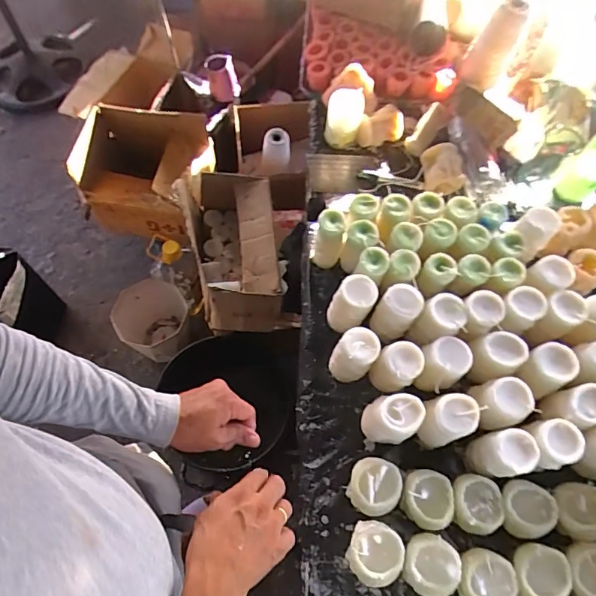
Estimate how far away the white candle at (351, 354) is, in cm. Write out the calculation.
Edge pixels: (370, 329), (336, 380)
Real size ≈ 9.5 cm
Size in the image = sqrt((370 - 336)^2 + (380 - 329)^2) = 61 px
Focal length ≈ 450 px
Depth = focal length * real size / size in the image = 450 * 9.5 / 61 = 70.1 cm
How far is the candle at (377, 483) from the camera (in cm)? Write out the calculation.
Edge pixels: (374, 457), (374, 517)
Real size ≈ 8.9 cm
Size in the image = 517 - 457 = 60 px
Depth = focal length * real size / size in the image = 450 * 8.9 / 60 = 66.8 cm
